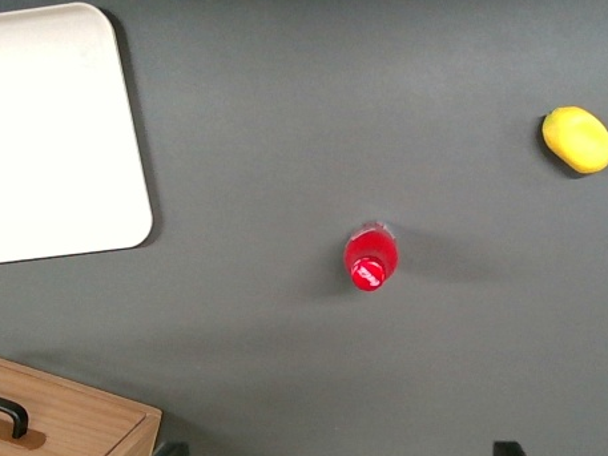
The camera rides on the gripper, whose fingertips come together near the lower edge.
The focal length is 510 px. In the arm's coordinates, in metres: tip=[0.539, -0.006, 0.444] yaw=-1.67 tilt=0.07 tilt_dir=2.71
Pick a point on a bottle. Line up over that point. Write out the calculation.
Bottle: pixel (371, 258)
Where the gripper would land: (366, 268)
Offset right in the picture ≈ 0.004 m
Offset up in the picture ≈ 0.006 m
Picture right, in the arm's axes = (cos(yaw), sin(yaw)) = (cos(-1.67), sin(-1.67)) = (-0.099, -0.995)
Picture up, in the arm's axes = (-sin(yaw), cos(yaw)) = (0.995, -0.099)
Move = offset right × picture right + offset up × picture up = 0.004 × (-0.099, -0.995) + 0.006 × (0.995, -0.099) = (0.006, -0.005) m
New position = tip + move = (0.539, -0.006) + (0.006, -0.005) = (0.545, -0.011) m
Length of the move = √(0.006² + (-0.005)²) = 0.008 m
Lined up already (within 0.02 m)? 0.008 < 0.02, so yes
